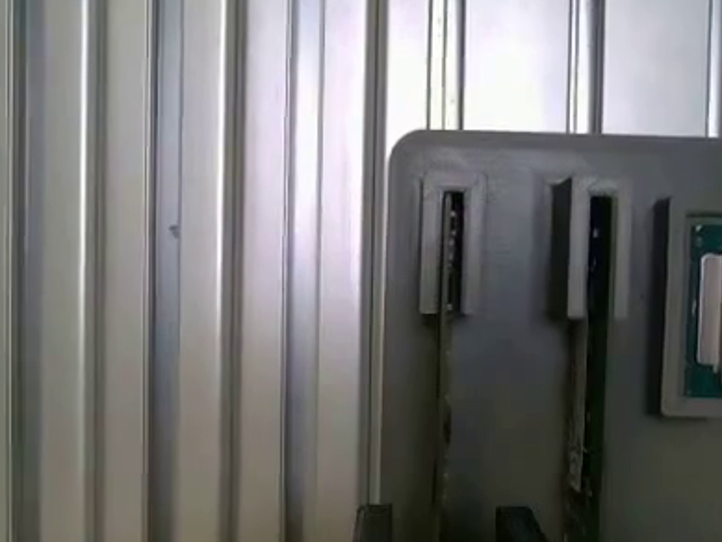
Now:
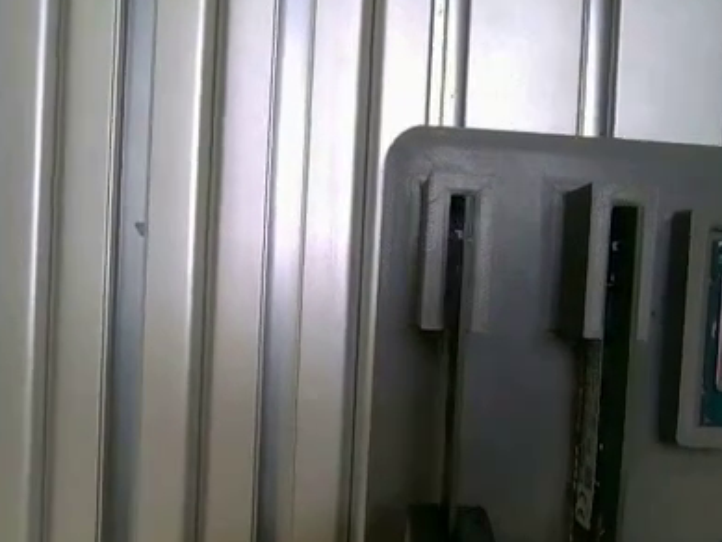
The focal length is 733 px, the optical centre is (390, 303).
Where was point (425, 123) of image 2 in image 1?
[426, 127]
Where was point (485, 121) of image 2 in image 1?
[482, 123]
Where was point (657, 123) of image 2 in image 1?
[642, 117]
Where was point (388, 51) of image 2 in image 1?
[391, 62]
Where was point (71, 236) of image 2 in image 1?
[115, 240]
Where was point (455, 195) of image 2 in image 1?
[450, 192]
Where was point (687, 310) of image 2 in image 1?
[669, 291]
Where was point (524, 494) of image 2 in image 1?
[524, 462]
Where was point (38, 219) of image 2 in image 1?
[85, 226]
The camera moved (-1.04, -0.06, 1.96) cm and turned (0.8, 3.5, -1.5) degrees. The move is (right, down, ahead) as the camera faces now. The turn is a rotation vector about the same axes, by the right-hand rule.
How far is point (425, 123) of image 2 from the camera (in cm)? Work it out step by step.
In image 1: (426, 127)
Lens distortion: small
Without the rotation = (426, 127) rotated by (-0.8, -3.5, 1.5) degrees = (386, 138)
Shift in x = 386 - 425 = -39 px
Pixels from centre = 386 - 390 = -4 px
Depth = (focal length * move right - pixels from centre * move ahead) / shift = (733 * (-1.04) - (-4) * 1.96) / (-39) = (-762.32 - (-7.84)) / (-39) = -754.48 / (-39) = 19.3 cm
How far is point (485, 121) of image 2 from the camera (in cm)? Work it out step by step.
In image 1: (482, 123)
Lens distortion: small
Without the rotation = (482, 123) rotated by (-0.8, -3.5, 1.5) degrees = (441, 137)
Shift in x = 441 - 485 = -44 px
Pixels from centre = 441 - 390 = 51 px
Depth = (focal length * move right - pixels from centre * move ahead) / shift = (733 * (-1.04) - 51 * 1.96) / (-44) = (-762.32 - 99.96) / (-44) = -862.28 / (-44) = 19.6 cm
